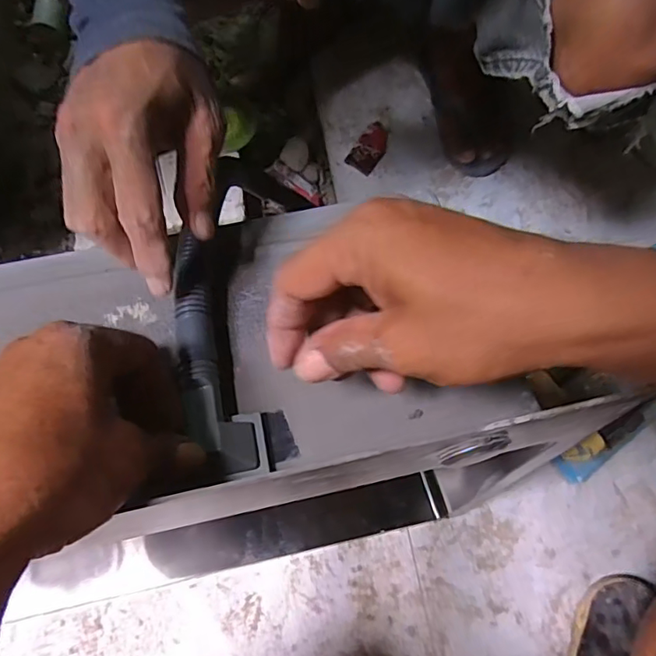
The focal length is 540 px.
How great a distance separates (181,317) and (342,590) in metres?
0.450

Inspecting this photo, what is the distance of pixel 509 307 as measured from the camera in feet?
0.646

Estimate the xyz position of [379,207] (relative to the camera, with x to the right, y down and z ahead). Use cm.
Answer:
(2.0, -4.8, 21.7)

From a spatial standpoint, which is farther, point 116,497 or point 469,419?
point 469,419

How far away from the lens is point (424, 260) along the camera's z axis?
0.204 m

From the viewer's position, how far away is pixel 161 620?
0.611m

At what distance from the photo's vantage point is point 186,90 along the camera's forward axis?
29.3 centimetres

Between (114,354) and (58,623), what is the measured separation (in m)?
0.528

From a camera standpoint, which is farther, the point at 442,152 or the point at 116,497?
the point at 442,152

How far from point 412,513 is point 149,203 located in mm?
491

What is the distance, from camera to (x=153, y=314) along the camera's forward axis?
348 mm

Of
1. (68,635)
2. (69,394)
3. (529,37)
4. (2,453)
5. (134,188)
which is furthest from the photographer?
(68,635)

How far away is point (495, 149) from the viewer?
78.7 centimetres

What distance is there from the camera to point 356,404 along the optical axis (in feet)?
1.025

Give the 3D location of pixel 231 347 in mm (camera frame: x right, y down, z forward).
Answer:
(-60, 12, 335)

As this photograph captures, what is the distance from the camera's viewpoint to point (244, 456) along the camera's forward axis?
29.4 cm

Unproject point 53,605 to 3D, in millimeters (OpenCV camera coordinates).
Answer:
(-311, 315, 614)

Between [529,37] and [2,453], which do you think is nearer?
[2,453]

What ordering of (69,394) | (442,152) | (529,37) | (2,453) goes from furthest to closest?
(442,152)
(529,37)
(69,394)
(2,453)

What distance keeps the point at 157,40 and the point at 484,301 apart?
8.74 inches

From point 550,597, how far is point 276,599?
0.319 m

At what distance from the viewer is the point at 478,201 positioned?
0.780 meters

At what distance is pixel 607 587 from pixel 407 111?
26.79 inches
